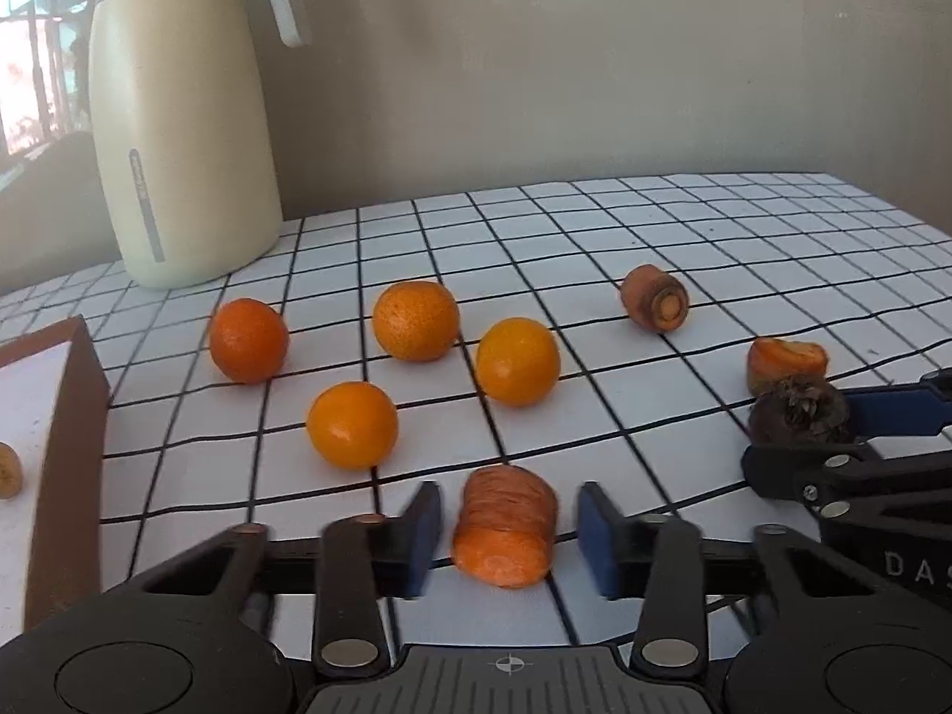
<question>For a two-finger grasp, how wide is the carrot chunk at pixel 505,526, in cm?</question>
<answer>2.8 centimetres.</answer>
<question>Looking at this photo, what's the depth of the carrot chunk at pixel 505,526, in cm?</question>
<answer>14.3 centimetres.</answer>
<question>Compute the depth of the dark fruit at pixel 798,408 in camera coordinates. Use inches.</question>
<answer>6.7 inches.</answer>
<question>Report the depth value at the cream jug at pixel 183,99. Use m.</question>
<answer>0.275 metres.</answer>
